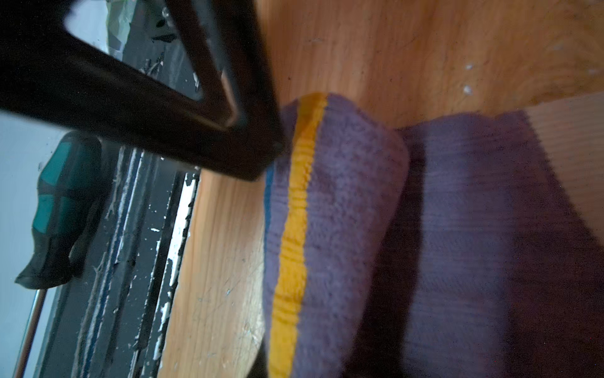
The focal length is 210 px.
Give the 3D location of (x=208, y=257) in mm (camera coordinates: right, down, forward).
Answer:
(-51, 41, 125)

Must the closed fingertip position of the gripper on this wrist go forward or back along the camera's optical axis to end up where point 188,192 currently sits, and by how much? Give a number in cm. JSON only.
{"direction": "forward", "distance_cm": 4.8}

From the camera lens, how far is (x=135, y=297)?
5.76 inches

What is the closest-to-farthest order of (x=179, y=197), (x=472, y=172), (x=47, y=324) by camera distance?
(x=472, y=172)
(x=179, y=197)
(x=47, y=324)

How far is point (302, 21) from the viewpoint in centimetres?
12.7

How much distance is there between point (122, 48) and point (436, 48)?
0.823 ft

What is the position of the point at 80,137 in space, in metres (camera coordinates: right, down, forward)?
(-0.158, -0.031, 0.156)

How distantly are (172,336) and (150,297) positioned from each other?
0.104ft

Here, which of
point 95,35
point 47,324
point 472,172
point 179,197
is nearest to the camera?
point 472,172

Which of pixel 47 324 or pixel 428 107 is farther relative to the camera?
pixel 47 324

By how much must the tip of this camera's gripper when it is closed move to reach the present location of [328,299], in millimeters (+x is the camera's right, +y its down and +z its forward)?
(10, -20, -35)

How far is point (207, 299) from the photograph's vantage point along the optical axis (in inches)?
4.76

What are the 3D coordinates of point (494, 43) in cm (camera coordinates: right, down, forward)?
(8.4, -5.5, 8.9)

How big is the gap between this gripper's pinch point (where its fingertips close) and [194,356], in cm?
7.2

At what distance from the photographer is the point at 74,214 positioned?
15.5cm

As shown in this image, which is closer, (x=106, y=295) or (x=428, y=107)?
(x=428, y=107)

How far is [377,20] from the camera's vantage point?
110mm

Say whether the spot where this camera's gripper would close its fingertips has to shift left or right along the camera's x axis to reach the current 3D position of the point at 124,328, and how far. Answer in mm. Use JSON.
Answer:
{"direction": "left", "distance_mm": 117}

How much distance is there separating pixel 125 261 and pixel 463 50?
0.233 metres

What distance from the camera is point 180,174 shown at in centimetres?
14.8

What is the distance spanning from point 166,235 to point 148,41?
156 mm

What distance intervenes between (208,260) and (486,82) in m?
0.158

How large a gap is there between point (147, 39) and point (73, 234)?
0.522 feet

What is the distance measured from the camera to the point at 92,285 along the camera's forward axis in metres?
0.161

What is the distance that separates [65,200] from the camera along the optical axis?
0.149 meters

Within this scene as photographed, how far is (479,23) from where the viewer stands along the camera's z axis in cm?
9.2
